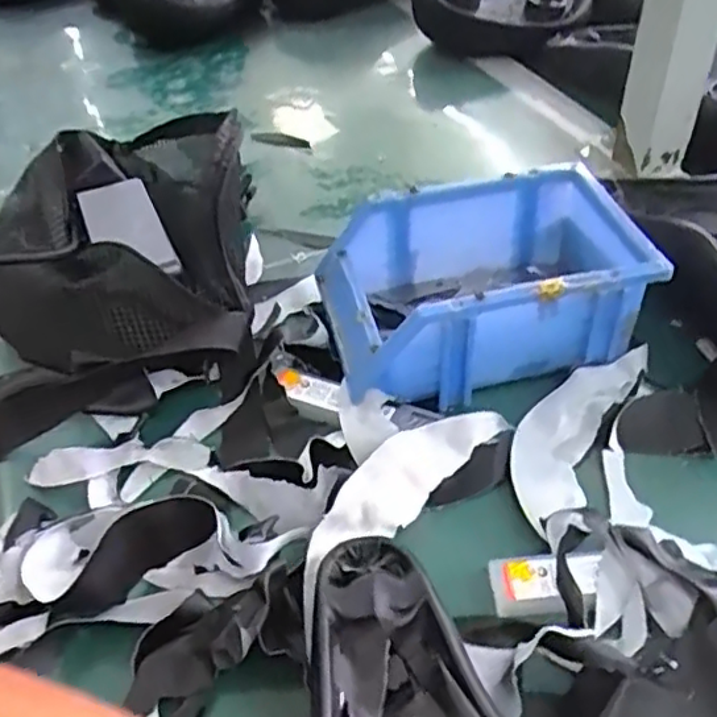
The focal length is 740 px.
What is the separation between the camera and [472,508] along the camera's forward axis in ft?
1.261

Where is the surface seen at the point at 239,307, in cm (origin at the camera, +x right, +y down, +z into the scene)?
(-7.0, -3.0, 43.4)

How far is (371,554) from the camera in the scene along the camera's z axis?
1.095ft

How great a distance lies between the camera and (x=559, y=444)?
0.406 metres

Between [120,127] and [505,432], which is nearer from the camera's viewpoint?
[505,432]

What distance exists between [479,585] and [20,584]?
22.0 cm

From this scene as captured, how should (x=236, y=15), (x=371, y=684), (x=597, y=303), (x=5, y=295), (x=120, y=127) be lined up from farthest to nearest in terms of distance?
(x=236, y=15)
(x=120, y=127)
(x=5, y=295)
(x=597, y=303)
(x=371, y=684)

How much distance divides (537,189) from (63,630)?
373mm

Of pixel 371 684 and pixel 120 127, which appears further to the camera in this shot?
pixel 120 127

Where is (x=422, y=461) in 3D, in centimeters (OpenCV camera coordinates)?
(3.3, 5.4, 38.5)

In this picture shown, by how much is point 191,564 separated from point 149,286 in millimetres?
165

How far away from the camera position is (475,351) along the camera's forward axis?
407 mm

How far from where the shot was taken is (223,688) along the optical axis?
32.0 centimetres

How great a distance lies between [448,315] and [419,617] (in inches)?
6.11

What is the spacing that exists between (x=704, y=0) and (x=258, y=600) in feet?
1.608

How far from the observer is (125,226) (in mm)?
567

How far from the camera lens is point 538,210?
1.617 ft

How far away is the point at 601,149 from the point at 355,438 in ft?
1.308

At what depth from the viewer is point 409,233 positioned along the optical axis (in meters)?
0.483

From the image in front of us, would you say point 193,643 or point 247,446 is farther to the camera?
point 247,446

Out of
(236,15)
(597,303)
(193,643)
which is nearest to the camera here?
(193,643)

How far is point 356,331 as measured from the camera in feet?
1.387

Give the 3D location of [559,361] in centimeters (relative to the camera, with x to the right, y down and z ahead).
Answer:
(12.1, 0.2, 44.3)
